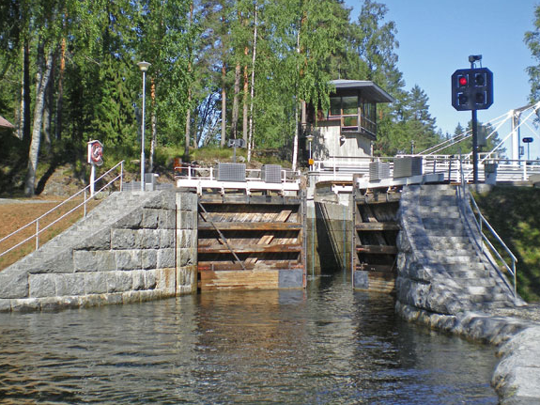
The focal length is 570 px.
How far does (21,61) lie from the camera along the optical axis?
37464 mm

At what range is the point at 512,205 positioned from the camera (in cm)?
1907

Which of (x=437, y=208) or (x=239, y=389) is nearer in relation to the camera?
(x=239, y=389)

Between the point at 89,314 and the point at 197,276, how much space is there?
6442mm

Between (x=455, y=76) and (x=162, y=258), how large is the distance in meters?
11.6

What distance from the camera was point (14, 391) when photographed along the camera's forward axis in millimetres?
9075

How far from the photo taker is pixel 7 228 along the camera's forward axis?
18812 mm

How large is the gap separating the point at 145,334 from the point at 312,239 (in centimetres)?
1637

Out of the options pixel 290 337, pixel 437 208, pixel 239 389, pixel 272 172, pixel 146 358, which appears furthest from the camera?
pixel 272 172

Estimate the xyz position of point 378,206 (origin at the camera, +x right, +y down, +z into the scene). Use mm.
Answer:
(4515, 153, 23298)

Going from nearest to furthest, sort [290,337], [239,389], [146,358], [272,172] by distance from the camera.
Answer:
[239,389], [146,358], [290,337], [272,172]

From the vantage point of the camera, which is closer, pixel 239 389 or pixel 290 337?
pixel 239 389

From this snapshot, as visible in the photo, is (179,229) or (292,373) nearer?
(292,373)

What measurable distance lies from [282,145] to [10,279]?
98.7ft

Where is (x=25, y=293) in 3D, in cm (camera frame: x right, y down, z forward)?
(-682, 254, 1628)

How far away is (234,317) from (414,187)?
8330 mm

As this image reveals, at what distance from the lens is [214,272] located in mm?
22609

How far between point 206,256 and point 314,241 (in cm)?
772

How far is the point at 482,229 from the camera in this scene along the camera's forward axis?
1743cm

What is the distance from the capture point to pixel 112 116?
3219 cm

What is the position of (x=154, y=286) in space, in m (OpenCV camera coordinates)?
(-3.95, 2.86, 19.74)

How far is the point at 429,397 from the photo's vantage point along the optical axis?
8.59m

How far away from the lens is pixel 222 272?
22.7m
